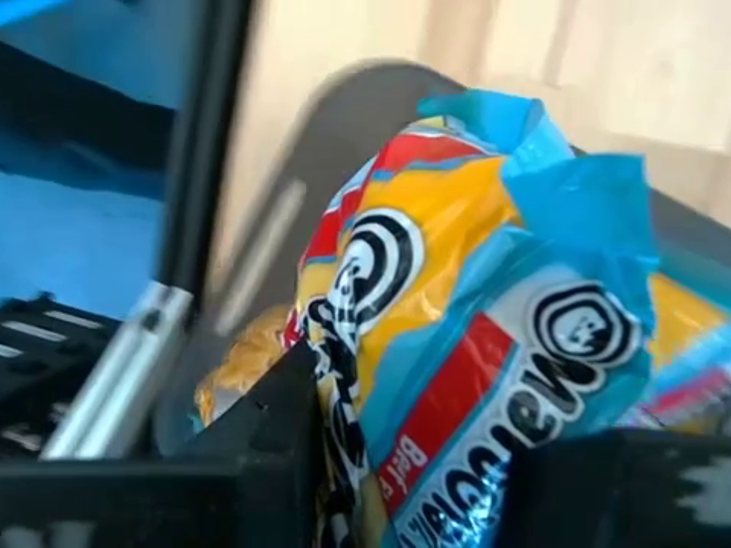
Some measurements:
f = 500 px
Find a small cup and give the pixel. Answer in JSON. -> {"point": null}
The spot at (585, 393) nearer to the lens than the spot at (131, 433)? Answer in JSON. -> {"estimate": true}
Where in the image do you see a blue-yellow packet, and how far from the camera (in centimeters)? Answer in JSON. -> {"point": [501, 306], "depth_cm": 7}
